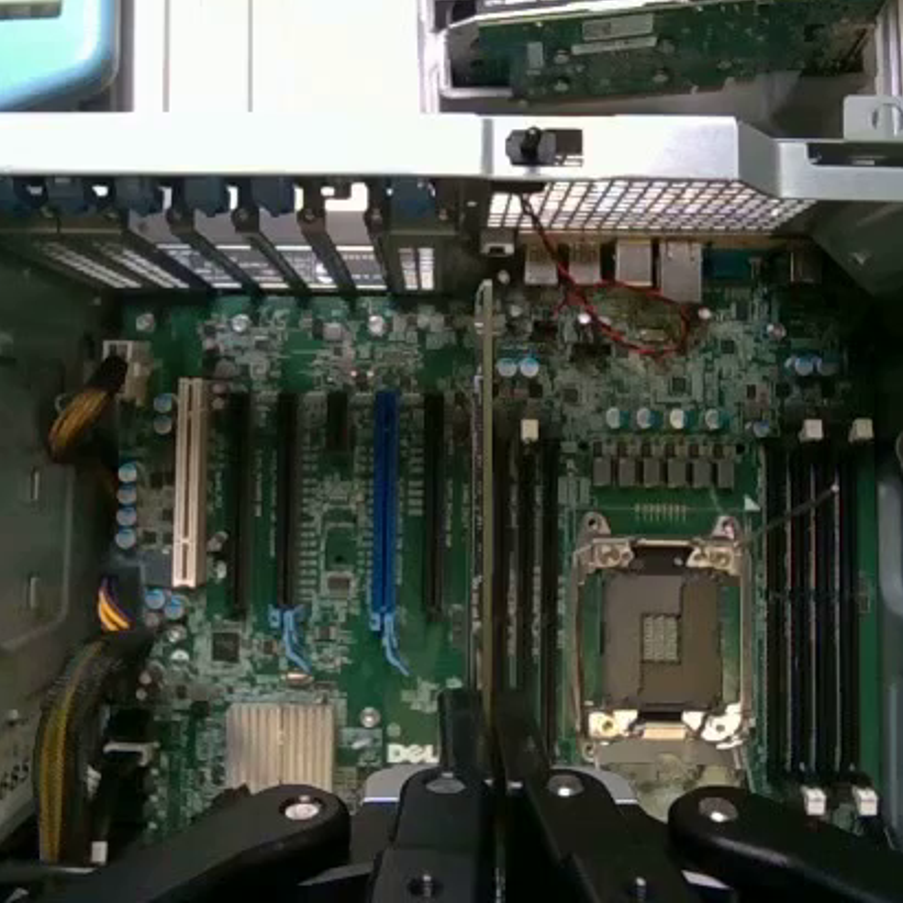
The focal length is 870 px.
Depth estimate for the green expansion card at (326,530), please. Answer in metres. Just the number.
0.369
